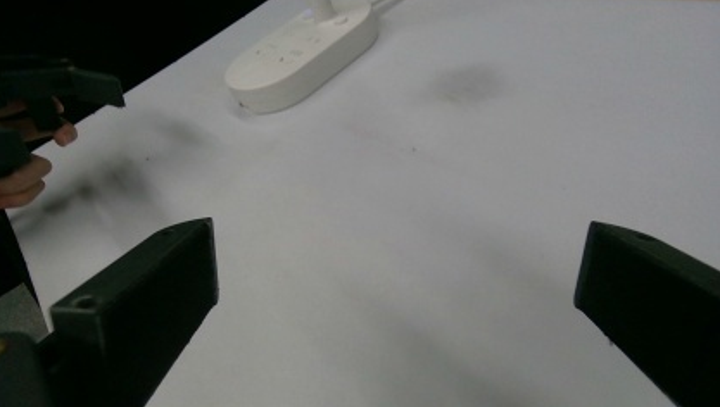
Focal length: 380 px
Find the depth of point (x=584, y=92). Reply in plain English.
From the lens, point (x=584, y=92) is about 26.3 centimetres away.
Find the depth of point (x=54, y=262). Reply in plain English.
From the lens, point (x=54, y=262) is about 31.2 centimetres away.
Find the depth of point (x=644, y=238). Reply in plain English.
From the lens, point (x=644, y=238) is about 7.9 centimetres away.
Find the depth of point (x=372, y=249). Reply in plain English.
From the lens, point (x=372, y=249) is about 23.0 centimetres away.
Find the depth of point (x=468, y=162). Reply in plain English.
From the lens, point (x=468, y=162) is about 25.3 centimetres away.
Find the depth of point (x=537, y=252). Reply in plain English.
From the lens, point (x=537, y=252) is about 19.9 centimetres away.
